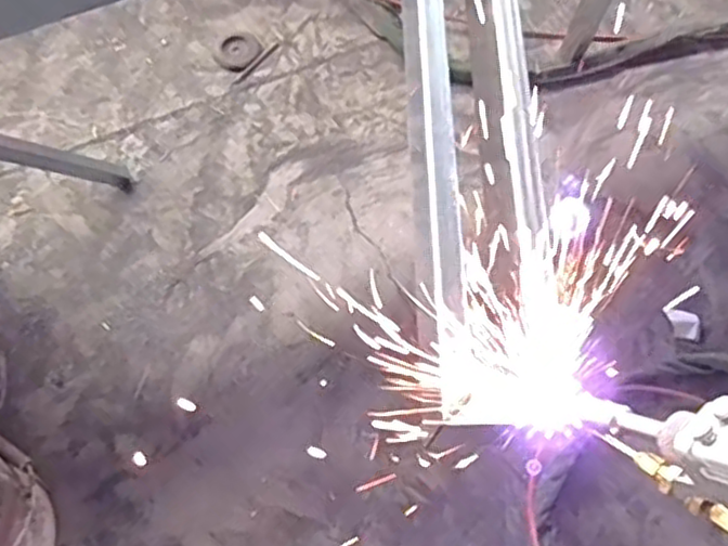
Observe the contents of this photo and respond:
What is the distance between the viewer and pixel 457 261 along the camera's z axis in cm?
49.5

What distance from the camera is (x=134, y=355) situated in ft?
4.271

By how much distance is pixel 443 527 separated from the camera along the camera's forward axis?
1234mm

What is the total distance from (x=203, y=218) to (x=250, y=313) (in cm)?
20.4

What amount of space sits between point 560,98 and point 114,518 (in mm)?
1147

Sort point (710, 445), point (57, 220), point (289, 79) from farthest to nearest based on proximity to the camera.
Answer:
point (289, 79)
point (57, 220)
point (710, 445)

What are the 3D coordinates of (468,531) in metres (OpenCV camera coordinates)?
(0.170, 0.421, 1.232)

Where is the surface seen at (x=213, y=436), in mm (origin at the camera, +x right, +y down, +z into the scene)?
(-251, 273, 1266)

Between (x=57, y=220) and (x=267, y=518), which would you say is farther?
(x=57, y=220)

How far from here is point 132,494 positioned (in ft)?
4.012

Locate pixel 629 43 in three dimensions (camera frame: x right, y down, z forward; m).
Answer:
(0.562, -0.484, 1.599)

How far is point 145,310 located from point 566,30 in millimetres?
1026

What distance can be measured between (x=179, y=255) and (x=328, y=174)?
0.317 metres

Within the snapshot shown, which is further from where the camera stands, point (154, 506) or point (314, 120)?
point (314, 120)

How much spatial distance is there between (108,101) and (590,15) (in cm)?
98.9

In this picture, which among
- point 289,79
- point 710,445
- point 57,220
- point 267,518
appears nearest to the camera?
point 710,445

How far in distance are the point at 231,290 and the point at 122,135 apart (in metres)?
0.377

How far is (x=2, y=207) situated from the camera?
1.375 meters

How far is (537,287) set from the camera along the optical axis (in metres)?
0.482

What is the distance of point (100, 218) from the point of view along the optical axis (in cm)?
137.5

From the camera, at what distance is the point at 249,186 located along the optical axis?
142.4 cm

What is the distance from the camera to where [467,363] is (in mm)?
464
